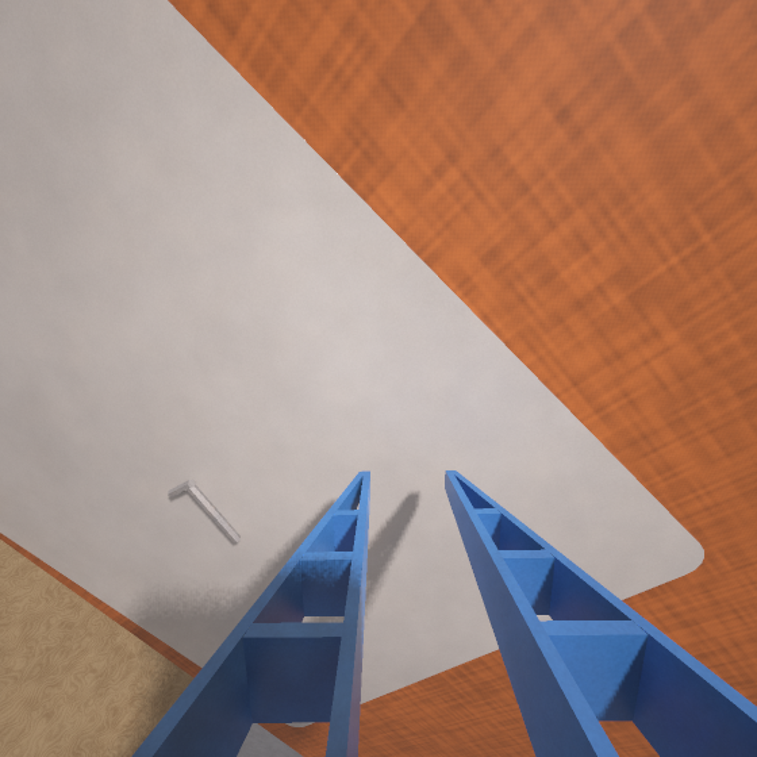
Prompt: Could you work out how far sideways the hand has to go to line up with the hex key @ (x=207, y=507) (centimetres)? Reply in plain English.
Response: The lateral shift required before the jaws line up with the hex key @ (x=207, y=507) is 10.4 centimetres to the left.

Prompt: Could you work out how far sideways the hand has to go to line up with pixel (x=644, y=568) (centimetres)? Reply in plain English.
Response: The lateral shift required before the jaws line up with pixel (x=644, y=568) is 10.8 centimetres to the right.

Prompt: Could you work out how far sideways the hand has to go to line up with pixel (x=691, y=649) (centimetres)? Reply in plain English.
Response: The lateral shift required before the jaws line up with pixel (x=691, y=649) is 14.4 centimetres to the right.

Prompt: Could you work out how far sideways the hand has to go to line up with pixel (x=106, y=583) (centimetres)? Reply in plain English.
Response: The lateral shift required before the jaws line up with pixel (x=106, y=583) is 20.3 centimetres to the left.

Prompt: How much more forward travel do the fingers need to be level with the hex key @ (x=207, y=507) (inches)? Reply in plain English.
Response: Projected onto the approach axis, the distance from the fingertips to the hex key @ (x=207, y=507) comes to 1.4 inches.

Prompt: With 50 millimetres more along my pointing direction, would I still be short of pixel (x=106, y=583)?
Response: Yes.

